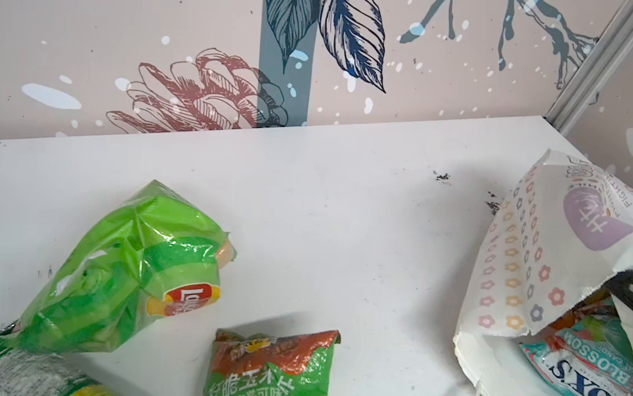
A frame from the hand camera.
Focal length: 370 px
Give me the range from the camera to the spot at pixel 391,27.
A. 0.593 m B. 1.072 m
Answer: A. 0.593 m
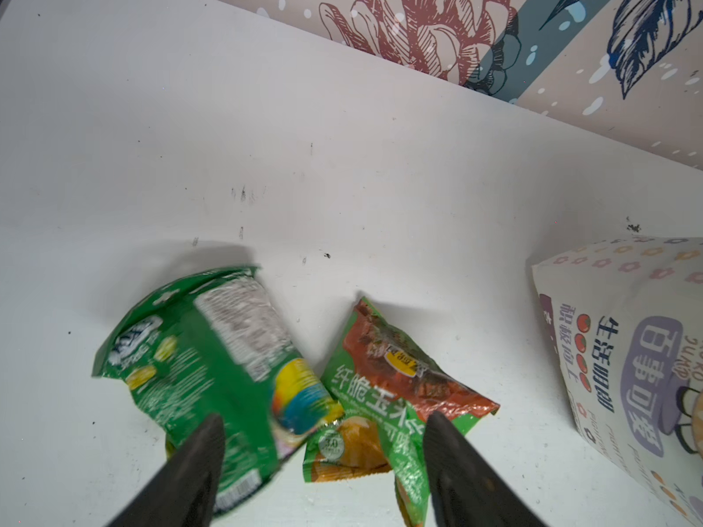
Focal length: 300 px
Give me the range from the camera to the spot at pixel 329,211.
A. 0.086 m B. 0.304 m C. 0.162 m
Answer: B. 0.304 m
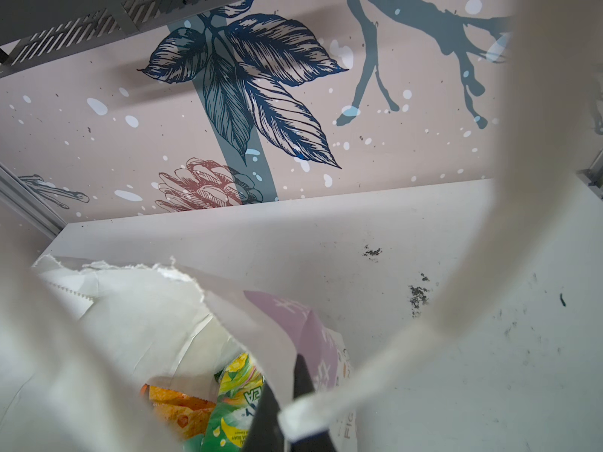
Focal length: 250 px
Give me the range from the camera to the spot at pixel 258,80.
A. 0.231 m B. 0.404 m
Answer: B. 0.404 m
